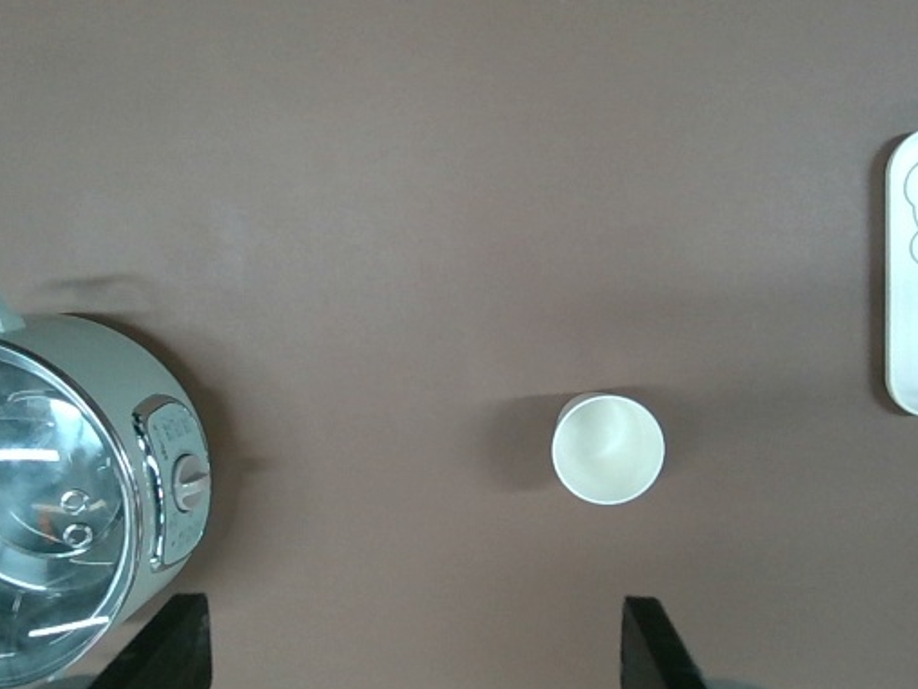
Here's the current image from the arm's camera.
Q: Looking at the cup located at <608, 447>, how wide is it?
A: 3.1 inches.
